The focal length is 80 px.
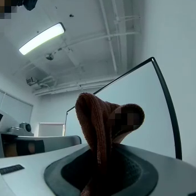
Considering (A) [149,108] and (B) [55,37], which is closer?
(A) [149,108]

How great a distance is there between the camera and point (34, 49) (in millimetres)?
2245

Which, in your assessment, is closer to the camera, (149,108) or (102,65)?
(149,108)

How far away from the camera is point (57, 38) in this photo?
2.036m

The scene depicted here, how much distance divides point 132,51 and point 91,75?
1.591m

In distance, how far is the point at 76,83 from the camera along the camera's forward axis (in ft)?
8.394

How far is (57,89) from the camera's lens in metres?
2.846

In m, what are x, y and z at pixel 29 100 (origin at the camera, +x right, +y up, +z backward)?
(-2.738, -0.067, -2.901)

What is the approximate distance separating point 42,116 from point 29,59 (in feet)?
7.466

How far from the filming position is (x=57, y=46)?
2.273m

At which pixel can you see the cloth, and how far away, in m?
(99, 122), 0.084 m

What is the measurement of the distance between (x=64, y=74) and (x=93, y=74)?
1242 millimetres

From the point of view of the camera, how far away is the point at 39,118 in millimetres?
3037

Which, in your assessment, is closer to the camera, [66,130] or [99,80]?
[66,130]

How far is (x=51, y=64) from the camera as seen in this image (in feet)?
9.574

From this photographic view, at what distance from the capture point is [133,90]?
0.393 meters

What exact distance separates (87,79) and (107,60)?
1016 mm

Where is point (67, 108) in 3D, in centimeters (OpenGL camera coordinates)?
(-109.3, -37.1, -290.2)
